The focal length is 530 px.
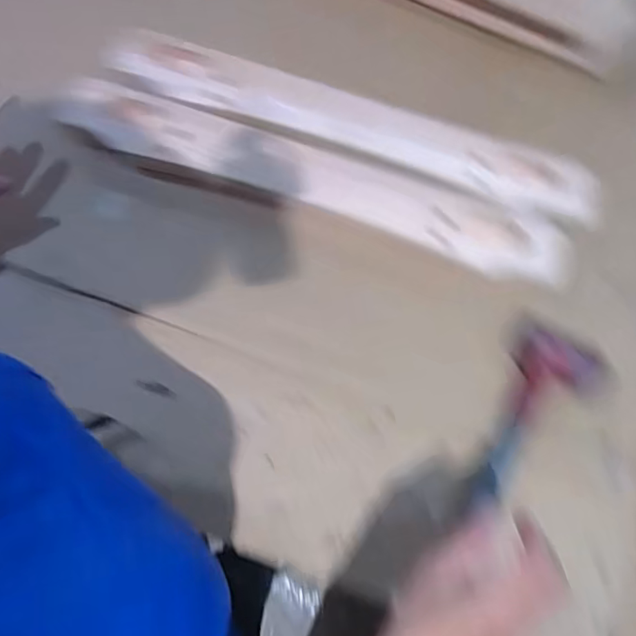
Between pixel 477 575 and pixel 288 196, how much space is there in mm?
343

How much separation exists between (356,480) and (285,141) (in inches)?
12.50

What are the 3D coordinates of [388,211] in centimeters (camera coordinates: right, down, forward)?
(6.6, -10.0, 49.8)

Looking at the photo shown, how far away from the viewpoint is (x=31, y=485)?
22.1 centimetres

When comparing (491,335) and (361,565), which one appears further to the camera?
(491,335)

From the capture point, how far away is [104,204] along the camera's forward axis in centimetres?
50.1

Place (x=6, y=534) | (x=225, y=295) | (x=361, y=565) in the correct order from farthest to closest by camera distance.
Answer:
(x=225, y=295), (x=361, y=565), (x=6, y=534)

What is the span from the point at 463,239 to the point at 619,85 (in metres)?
0.270

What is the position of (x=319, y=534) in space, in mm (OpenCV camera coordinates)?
(1, 182, 444)

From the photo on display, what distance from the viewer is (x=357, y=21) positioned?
1.999 ft

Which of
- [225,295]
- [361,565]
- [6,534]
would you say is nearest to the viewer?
[6,534]

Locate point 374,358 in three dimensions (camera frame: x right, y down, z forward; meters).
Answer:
(0.052, 0.038, 0.492)

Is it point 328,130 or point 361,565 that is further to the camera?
point 328,130

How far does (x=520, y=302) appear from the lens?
1.613 ft

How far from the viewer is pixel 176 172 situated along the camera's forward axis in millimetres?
498

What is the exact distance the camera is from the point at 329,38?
644 millimetres

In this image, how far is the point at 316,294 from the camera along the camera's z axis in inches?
19.36

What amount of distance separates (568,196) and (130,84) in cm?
43.6

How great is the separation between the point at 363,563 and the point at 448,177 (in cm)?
35.5

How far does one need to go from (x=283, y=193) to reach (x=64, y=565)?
0.366 meters

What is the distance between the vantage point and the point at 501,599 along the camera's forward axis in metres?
0.317

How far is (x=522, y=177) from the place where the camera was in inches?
20.23
